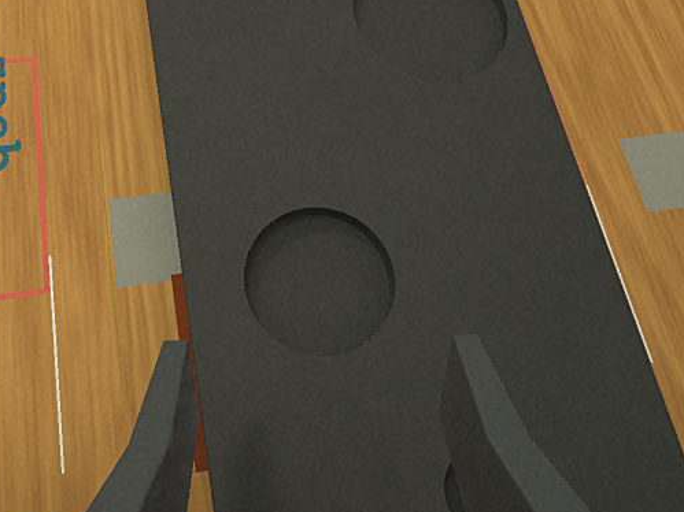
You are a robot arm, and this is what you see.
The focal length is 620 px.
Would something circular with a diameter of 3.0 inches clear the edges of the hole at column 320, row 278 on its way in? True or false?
false
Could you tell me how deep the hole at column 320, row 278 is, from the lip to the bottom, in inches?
0.2
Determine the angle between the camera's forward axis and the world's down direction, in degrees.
21
